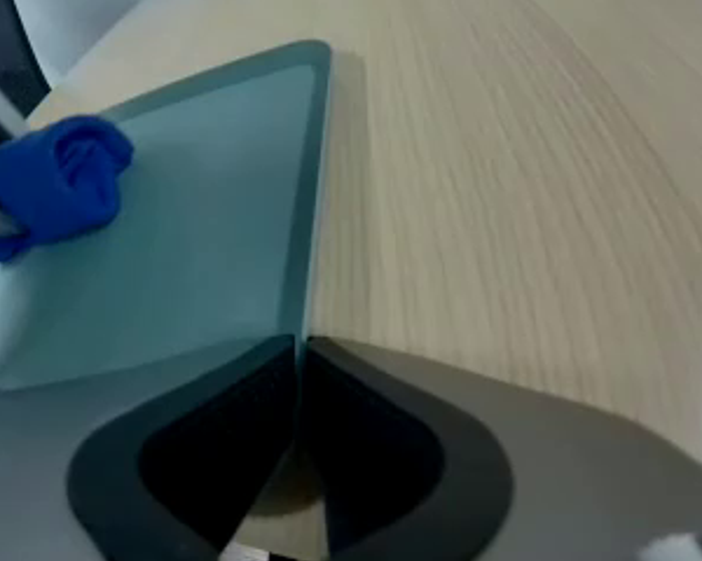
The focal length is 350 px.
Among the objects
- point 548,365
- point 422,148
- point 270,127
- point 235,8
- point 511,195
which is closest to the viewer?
point 548,365

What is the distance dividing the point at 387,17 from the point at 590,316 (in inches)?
8.62

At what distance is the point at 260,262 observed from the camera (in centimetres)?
14.2

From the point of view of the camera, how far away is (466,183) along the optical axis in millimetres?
128

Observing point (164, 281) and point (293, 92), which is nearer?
point (164, 281)

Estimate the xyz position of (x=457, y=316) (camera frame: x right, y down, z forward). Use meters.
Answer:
(0.032, 0.012, 0.110)

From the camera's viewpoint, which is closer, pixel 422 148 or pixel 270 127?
pixel 422 148

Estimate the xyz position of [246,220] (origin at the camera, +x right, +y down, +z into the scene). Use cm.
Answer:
(-4.5, -2.5, 14.8)

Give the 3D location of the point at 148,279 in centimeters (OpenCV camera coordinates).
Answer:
(-9.3, 0.4, 15.0)

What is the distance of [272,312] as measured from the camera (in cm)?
13.6

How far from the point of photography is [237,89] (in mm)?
194

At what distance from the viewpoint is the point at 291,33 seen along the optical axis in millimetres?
227

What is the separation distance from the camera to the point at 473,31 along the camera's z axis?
6.44 inches

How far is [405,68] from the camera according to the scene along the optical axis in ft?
0.545

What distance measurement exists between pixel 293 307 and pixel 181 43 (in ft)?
1.179

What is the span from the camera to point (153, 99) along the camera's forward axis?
0.697 ft

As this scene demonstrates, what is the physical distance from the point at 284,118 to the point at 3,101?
192 millimetres

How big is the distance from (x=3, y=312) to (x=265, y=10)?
1.125ft

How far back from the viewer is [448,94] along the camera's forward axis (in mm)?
149

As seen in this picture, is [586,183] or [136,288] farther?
[136,288]

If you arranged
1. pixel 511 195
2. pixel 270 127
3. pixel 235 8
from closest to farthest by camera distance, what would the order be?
pixel 511 195
pixel 270 127
pixel 235 8

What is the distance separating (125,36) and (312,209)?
605mm

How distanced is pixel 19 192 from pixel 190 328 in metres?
0.133
